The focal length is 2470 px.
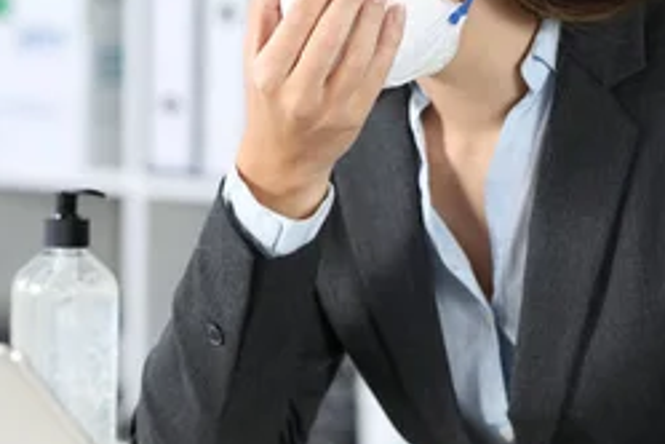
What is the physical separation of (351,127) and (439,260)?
179 millimetres

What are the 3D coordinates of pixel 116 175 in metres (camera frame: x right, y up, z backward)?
(-0.31, 0.07, -3.49)

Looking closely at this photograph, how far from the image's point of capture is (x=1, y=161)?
11.6ft

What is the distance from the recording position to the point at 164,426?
172 cm

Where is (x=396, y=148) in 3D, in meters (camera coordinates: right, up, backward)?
(0.05, 0.05, -1.82)

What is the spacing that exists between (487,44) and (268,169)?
23 centimetres

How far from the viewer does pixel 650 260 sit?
67.1 inches

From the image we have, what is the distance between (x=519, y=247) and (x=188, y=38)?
1690mm

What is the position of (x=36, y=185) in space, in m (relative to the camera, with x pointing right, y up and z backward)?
(-0.42, 0.05, -3.53)

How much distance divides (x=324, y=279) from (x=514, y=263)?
139mm

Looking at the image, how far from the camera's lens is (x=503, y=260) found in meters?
1.79

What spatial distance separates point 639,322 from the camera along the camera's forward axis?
5.59 ft

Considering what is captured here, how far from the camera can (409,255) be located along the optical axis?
1769mm

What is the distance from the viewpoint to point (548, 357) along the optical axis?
171 centimetres

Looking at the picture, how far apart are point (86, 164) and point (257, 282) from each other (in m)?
1.87

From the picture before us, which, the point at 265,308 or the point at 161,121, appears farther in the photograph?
the point at 161,121

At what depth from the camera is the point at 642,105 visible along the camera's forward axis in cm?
174

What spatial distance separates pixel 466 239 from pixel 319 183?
0.62ft

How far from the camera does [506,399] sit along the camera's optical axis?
5.85 ft

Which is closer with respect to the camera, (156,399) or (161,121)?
(156,399)
